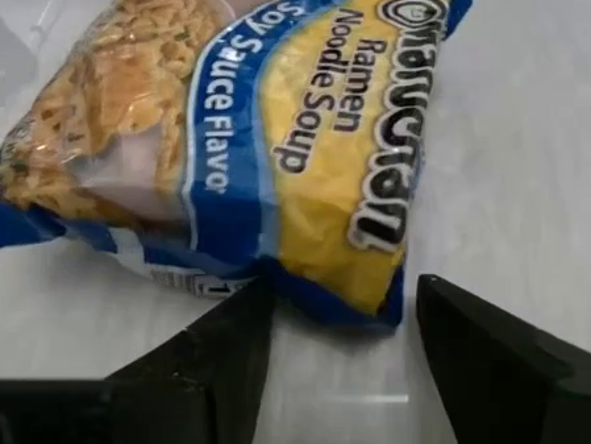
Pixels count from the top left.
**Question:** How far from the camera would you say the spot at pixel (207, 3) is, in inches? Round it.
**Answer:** 4 inches.

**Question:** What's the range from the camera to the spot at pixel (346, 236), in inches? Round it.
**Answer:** 3 inches.

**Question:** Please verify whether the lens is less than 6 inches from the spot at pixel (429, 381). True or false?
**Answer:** True.

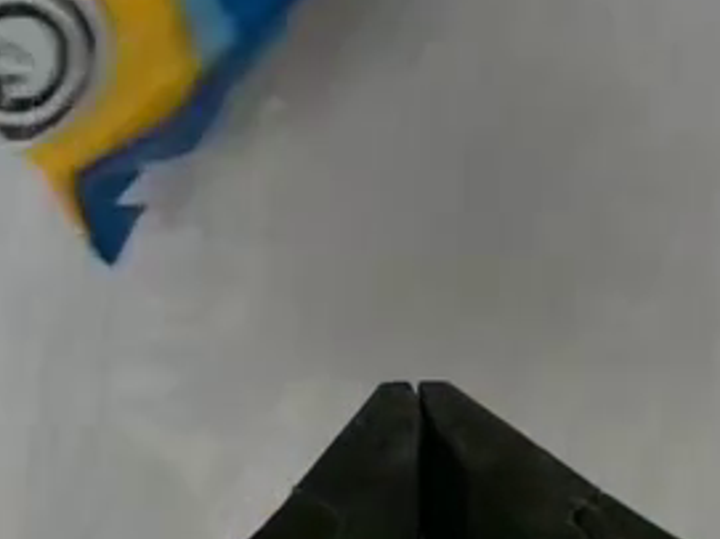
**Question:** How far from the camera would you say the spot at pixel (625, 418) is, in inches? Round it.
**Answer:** 6 inches.

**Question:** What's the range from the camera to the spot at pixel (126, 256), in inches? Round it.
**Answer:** 5 inches.

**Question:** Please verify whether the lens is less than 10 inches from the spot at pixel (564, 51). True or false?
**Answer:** True.

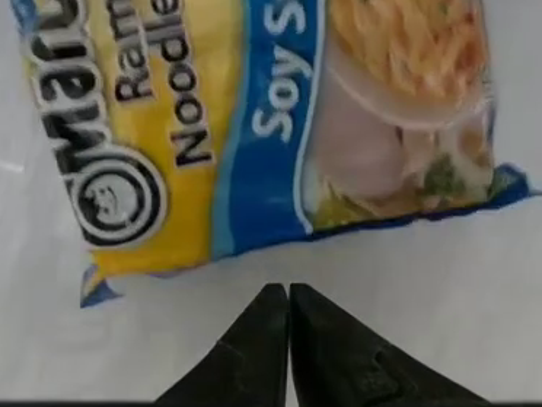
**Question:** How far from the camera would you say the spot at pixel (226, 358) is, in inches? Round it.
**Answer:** 3 inches.

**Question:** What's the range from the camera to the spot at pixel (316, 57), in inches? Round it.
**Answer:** 4 inches.

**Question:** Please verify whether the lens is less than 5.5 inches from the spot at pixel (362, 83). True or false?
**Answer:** True.

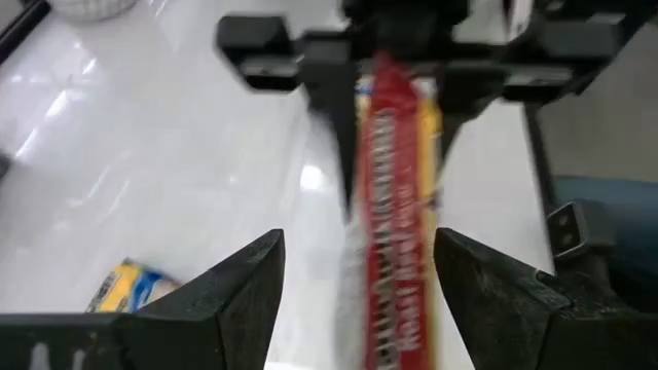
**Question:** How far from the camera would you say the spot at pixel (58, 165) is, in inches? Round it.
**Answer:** 15 inches.

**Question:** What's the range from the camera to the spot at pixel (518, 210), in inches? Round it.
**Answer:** 13 inches.

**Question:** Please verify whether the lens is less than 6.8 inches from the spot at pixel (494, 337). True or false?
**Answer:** True.

